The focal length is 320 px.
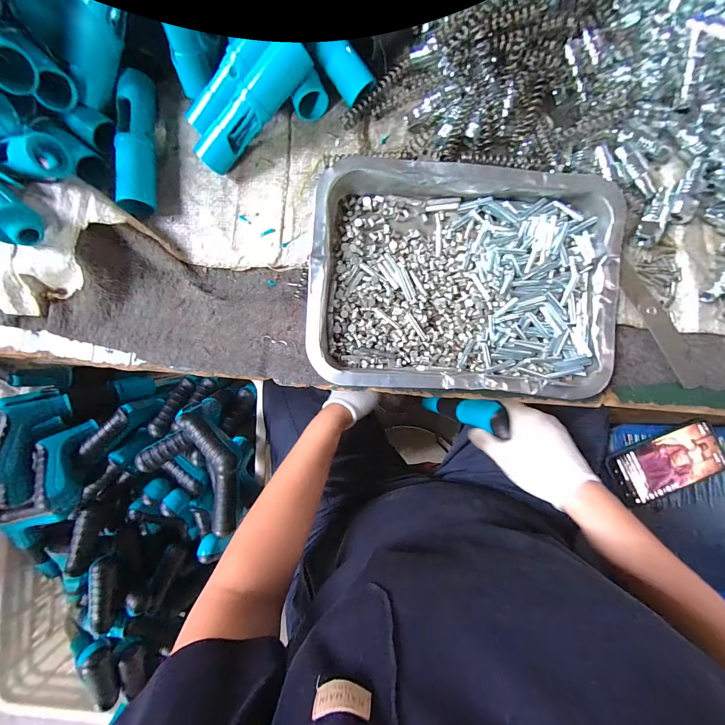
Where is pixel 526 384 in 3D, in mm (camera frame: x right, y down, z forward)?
(137, 19, 270)

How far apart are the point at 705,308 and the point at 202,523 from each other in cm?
73.9

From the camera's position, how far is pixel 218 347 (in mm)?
294

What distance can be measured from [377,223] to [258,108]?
0.439 ft

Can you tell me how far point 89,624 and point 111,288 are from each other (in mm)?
557

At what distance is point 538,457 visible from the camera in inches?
13.37

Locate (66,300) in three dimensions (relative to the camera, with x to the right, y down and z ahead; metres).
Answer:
(-0.268, -0.056, 0.293)

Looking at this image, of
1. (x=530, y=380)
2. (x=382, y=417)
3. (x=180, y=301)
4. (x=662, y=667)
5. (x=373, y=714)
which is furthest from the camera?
(x=382, y=417)

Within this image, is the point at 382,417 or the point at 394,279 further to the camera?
the point at 382,417

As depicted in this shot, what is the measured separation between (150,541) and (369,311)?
24.30 inches

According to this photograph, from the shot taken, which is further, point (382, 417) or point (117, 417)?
point (382, 417)

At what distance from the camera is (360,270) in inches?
11.28

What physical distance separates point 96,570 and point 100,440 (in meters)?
0.204

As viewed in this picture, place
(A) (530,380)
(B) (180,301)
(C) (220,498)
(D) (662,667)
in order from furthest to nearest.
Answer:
1. (C) (220,498)
2. (B) (180,301)
3. (A) (530,380)
4. (D) (662,667)

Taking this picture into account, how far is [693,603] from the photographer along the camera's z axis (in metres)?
0.264

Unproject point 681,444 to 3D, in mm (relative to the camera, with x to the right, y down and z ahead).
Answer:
(447, 115, 453)

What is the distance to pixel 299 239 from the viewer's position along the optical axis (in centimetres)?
29.9

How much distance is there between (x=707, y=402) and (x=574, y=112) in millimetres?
288

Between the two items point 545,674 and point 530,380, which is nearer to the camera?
point 545,674

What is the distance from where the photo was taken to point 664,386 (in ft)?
0.954

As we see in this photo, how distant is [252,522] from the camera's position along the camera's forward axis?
1.061ft

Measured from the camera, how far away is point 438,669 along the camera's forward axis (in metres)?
0.172

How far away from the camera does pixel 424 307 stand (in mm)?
287
